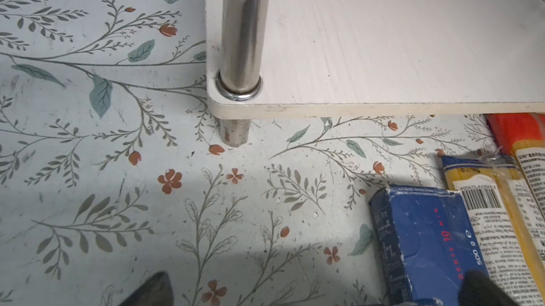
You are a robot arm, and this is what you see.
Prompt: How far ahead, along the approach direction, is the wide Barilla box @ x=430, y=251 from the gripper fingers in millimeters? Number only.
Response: 80

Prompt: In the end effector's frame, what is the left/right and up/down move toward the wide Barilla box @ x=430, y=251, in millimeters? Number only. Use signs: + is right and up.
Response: [81, -79]

